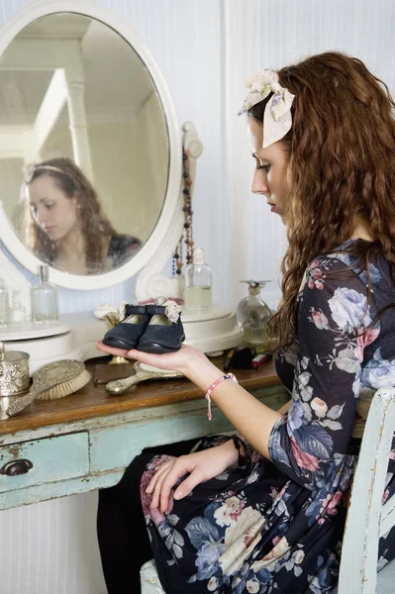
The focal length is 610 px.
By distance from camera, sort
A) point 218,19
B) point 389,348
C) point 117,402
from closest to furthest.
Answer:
point 389,348
point 117,402
point 218,19

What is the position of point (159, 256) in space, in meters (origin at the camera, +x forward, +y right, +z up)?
(1.74, -0.11, 0.11)

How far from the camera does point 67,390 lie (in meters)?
1.30

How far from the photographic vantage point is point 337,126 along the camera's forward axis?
1.02 m

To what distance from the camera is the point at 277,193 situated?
114 cm

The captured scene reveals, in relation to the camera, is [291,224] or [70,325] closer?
[291,224]

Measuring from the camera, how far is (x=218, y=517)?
105cm

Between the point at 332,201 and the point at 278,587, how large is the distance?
25.0 inches

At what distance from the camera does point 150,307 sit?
125 centimetres

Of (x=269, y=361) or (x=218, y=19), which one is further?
(x=218, y=19)

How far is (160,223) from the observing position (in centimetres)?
173

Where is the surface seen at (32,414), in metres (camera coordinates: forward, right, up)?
(1.20, -0.33, -0.23)

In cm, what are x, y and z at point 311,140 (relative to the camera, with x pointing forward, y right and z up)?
(103, 19, 27)

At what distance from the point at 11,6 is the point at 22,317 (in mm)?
802

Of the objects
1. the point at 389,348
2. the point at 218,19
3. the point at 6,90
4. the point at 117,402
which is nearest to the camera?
the point at 389,348

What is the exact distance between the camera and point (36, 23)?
1.55 meters

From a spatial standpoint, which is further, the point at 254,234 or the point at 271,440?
the point at 254,234

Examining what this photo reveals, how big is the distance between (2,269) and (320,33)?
1.32m

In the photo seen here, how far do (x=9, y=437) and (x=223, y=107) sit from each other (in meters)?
1.22

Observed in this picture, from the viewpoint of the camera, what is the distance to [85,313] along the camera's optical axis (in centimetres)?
171

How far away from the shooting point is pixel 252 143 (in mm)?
1147

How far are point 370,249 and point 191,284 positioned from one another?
782 mm

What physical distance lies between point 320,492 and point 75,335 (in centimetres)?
80
